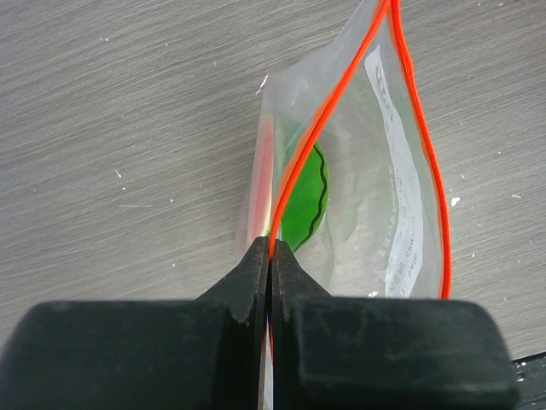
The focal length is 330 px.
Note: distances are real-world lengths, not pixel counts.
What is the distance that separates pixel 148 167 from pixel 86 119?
88 millimetres

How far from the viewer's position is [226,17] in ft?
1.15

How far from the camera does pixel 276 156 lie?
365 millimetres

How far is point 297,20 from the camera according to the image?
34.8 centimetres

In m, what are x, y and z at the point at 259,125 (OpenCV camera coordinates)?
(-0.015, -0.087, 0.361)

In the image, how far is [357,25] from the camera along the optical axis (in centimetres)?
34.8

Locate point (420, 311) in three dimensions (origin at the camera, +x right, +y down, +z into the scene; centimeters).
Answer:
(1.5, 1.1, 3.4)

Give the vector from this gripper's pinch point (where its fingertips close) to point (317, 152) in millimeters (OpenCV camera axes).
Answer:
(49, -74, 205)

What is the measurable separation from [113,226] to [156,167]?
84 millimetres

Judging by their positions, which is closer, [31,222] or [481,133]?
[481,133]

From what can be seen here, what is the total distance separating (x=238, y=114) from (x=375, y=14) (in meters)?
0.18

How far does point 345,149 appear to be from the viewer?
0.36m

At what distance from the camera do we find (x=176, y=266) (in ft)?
1.24

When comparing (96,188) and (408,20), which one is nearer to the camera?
(408,20)

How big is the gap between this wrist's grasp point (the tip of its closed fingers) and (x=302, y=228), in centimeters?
21.5

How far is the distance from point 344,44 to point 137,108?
23.2cm

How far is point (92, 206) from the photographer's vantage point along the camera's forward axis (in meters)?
0.38

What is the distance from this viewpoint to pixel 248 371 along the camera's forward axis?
6.2 centimetres

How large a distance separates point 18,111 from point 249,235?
294 mm

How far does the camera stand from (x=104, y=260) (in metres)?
0.38

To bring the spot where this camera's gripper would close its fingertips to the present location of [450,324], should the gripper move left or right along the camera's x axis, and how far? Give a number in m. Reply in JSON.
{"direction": "right", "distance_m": 0.020}

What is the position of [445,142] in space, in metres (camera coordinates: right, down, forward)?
(0.182, -0.068, 0.352)

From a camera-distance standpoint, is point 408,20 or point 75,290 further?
point 75,290

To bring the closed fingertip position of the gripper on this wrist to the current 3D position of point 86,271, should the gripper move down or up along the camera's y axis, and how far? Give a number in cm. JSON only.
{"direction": "down", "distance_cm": 5.8}
